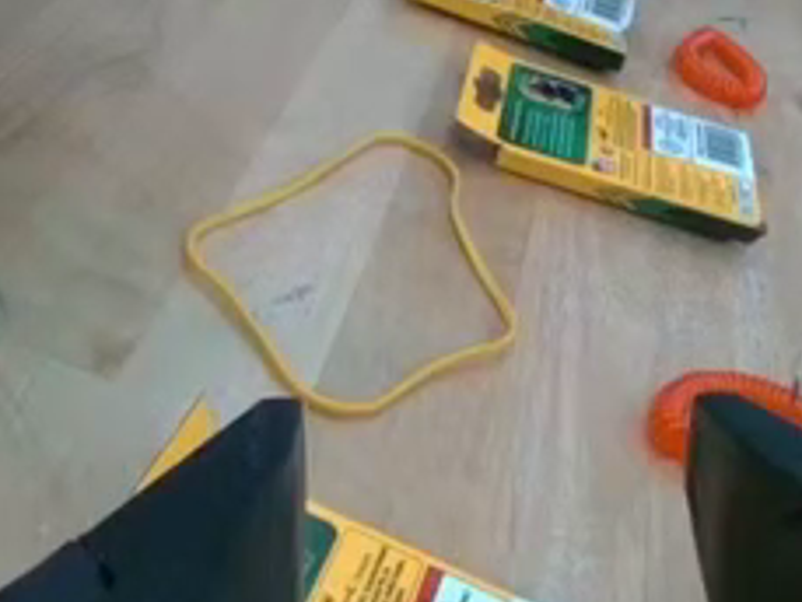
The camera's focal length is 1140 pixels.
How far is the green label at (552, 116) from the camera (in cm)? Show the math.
Real size ≈ 3.2 cm
Opposite edges: (506, 101), (589, 128)
Apparent size = √((589 − 506)² + (128 − 101)²) = 87 px
Distance from the camera = focal length × real size ÷ apparent size = 1140 × 3.2 ÷ 87 = 41.9 cm
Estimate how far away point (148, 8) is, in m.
0.41
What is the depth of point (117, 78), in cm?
36.8
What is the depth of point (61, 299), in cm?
28.9
